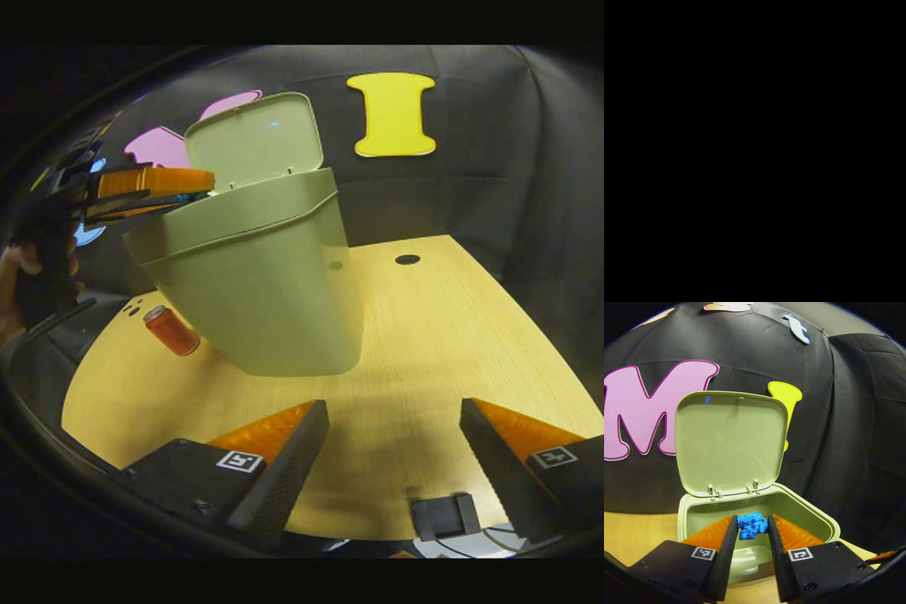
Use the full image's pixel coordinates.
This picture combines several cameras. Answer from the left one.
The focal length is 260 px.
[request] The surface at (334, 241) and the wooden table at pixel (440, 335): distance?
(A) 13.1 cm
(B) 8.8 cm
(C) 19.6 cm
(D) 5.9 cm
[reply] (C)
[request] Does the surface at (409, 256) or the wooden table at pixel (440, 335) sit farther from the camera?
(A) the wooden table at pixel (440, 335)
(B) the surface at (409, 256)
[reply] (B)
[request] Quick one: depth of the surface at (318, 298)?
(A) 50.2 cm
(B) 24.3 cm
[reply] (B)
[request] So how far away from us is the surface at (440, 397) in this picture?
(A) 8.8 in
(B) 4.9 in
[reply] (A)
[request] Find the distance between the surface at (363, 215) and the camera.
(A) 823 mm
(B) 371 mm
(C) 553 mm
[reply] (C)
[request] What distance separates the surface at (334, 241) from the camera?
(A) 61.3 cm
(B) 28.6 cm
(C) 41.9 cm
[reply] (B)
